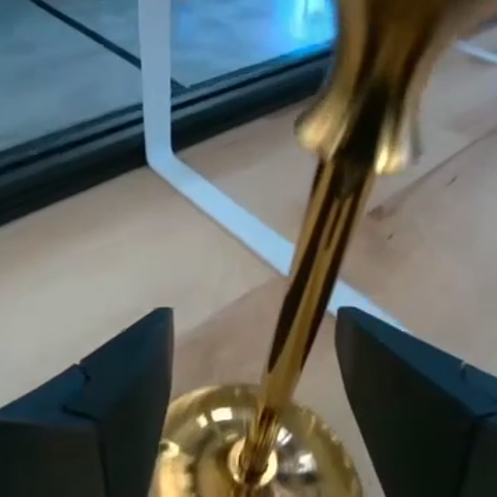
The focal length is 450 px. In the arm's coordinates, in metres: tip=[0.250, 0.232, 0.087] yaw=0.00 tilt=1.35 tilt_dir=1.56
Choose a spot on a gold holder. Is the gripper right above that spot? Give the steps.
Gold holder: pixel (325, 278)
Spot straight below the gripper: (248, 425)
Gap right in the picture ≈ 0.002 m
Gap up in the picture ≈ -0.037 m (measured in the arm's xy plane; from this camera angle, the point appears above the landing spot)
Picture right, in the arm's axes = (cos(yaw), sin(yaw)) = (cos(0.00), sin(0.00)) = (1.000, 0.000)
Picture up, in the arm's axes = (-sin(yaw), cos(yaw)) = (0.000, 1.000)
Move = gap right · picture right + gap up · picture up = 0.002 · (1.000, 0.000) + (-0.037) · (0.000, 1.000) = (0.002, -0.037) m
New position = tip + move = (0.250, 0.232) + (0.002, -0.037) = (0.252, 0.195) m
Length of the move = √(0.002² + (-0.037)²) = 0.037 m
Lined up (within 0.02 m)? 0.037 ≥ 0.02, so no
